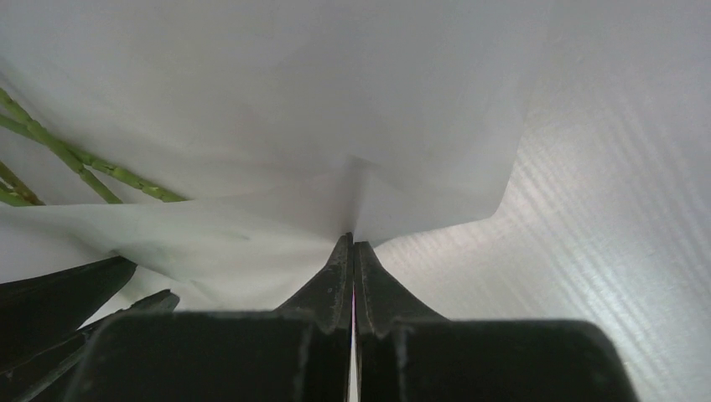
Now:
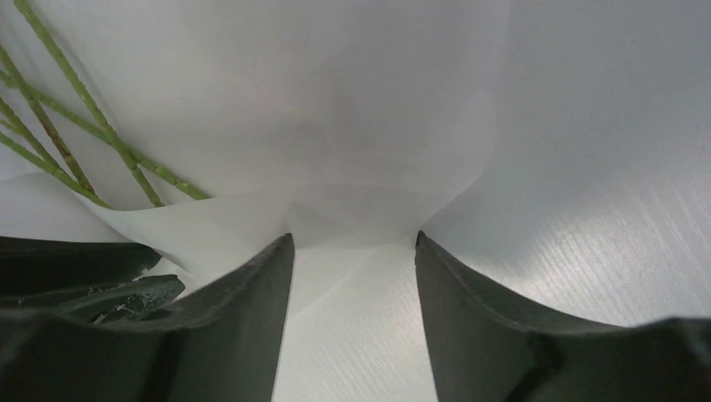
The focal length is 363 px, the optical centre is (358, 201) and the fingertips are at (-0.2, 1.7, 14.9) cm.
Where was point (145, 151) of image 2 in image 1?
[92, 151]
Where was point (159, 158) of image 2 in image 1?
[112, 159]
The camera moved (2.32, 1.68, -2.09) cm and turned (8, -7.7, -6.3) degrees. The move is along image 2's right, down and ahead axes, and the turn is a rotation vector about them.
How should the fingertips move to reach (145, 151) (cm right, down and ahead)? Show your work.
Match in image 1: (92, 151)
Lens distortion: small
With the camera's turn undone = (92, 151) rotated by (-8, 7.7, 6.3) degrees = (167, 180)
Shift in y = 180 - 151 = 29 px
Pixels from centre = 180 - 201 = -21 px
Depth = (focal length × move down - pixels from centre × move ahead) / shift = (363 × 1.68 - (-21) × (-2.09)) / 29 = (609.84 - 43.89) / 29 = 565.95 / 29 = 19.5 cm
Right of the camera ≈ -11.6 cm
Down from the camera ≈ -2.7 cm
From the fingertips = (right, down, depth) - fingertips = (-11.6, -2.7, 19.5) - (-0.2, 1.7, 14.9) = (-11.4, -4.4, 4.6) cm
Would closing now pinch that exact spot? no
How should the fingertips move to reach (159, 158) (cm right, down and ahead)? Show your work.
Match in image 1: (112, 159)
Lens distortion: small
With the camera's turn undone = (112, 159) rotated by (-8, 7.7, 6.3) degrees = (182, 189)
Shift in y = 189 - 158 = 31 px
Pixels from centre = 189 - 201 = -12 px
Depth = (focal length × move down - pixels from centre × move ahead) / shift = (363 × 1.68 - (-12) × (-2.09)) / 31 = (609.84 - 25.08) / 31 = 584.76 / 31 = 18.9 cm
Right of the camera = (x - centre x) × depth / focal length = (159 - 358) × 18.9 / 363 = -10.4 cm
Down from the camera = (y - centre y) × depth / focal length = (158 - 201) × 18.9 / 363 = -2.2 cm
From the fingertips = (right, down, depth) - fingertips = (-10.4, -2.2, 18.9) - (-0.2, 1.7, 14.9) = (-10.2, -3.9, 4.0) cm
Would closing now pinch that exact spot? no
